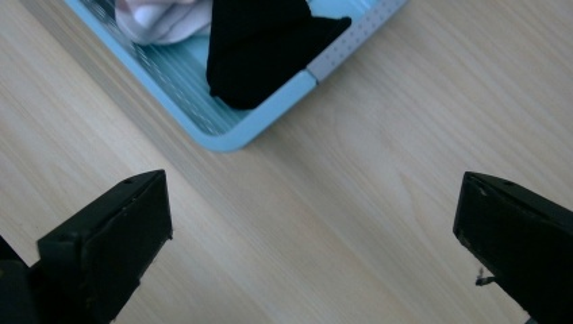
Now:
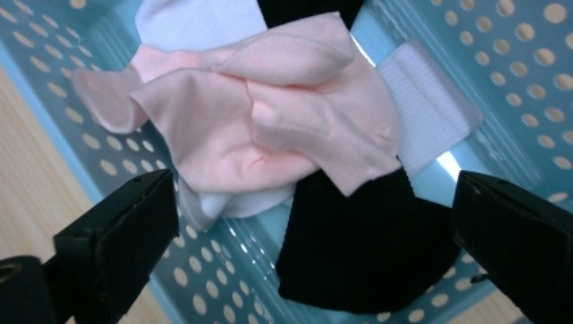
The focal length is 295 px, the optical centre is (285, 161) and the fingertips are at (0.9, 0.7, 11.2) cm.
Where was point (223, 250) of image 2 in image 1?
[163, 74]
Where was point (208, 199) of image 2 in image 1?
[141, 9]
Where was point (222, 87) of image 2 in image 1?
out of view
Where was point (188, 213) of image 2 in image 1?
[122, 25]
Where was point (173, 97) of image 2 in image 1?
out of view
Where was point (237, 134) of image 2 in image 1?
out of view
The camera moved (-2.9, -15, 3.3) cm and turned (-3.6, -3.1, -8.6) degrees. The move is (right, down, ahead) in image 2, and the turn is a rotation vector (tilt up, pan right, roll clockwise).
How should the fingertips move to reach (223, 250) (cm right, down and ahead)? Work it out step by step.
In image 1: (163, 74)
Lens distortion: small
Without the rotation = (163, 74) rotated by (3.6, 3.1, 8.6) degrees = (194, 39)
Disparity in y = 39 - 250 = -211 px
Pixels from centre = 39 - 161 = -122 px
Depth = (focal length * move down - pixels from centre * move ahead) / disparity = (295 * (-15) - (-122) * 3.3) / (-211) = (-4425 - (-402.6)) / (-211) = -4022.4 / (-211) = 19.1 cm
Right of the camera = (x - centre x) * depth / focal length = (223 - 285) * 19.1 / 295 = -4.0 cm
Down from the camera = (y - centre y) * depth / focal length = (250 - 161) * 19.1 / 295 = 5.8 cm
Offset = (right, down, depth) - fingertips = (-4.0, 5.8, 19.1) - (0.9, 0.7, 11.2) = (-4.9, 5.1, 7.9) cm
If I closed now, would that point be between the fingertips? no
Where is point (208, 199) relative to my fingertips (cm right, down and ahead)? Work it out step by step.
In image 1: (141, 9)
Lens distortion: small
Without the rotation = (141, 9) rotated by (3.6, 3.1, 8.6) degrees = (181, -31)
Disparity in y = -31 - 199 = -230 px
Pixels from centre = -31 - 161 = -192 px
Depth = (focal length * move down - pixels from centre * move ahead) / disparity = (295 * (-15) - (-192) * 3.3) / (-230) = (-4425 - (-633.6)) / (-230) = -3791.4 / (-230) = 16.5 cm
Right of the camera = (x - centre x) * depth / focal length = (208 - 285) * 16.5 / 295 = -4.3 cm
Down from the camera = (y - centre y) * depth / focal length = (199 - 161) * 16.5 / 295 = 2.1 cm
Offset = (right, down, depth) - fingertips = (-4.3, 2.1, 16.5) - (0.9, 0.7, 11.2) = (-5.2, 1.4, 5.3) cm
If I closed now, would that point be between the fingertips? no
